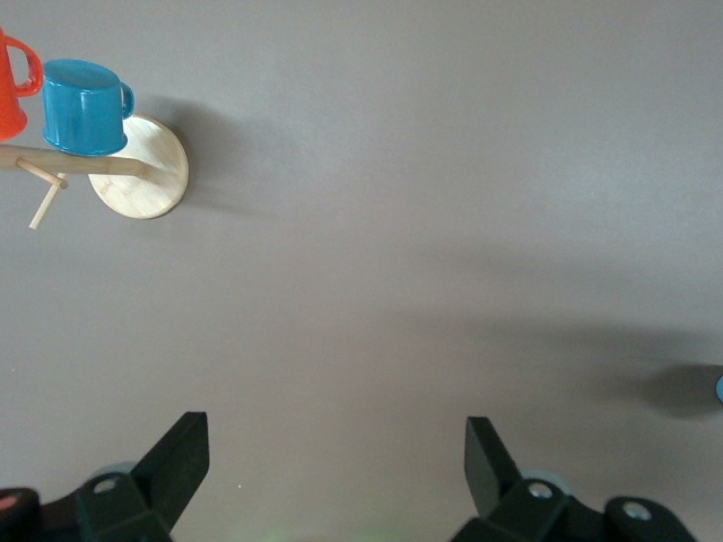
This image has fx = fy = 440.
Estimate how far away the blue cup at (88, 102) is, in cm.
41.6
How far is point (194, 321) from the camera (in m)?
0.61
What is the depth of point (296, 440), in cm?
64.5
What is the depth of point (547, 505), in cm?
10.5
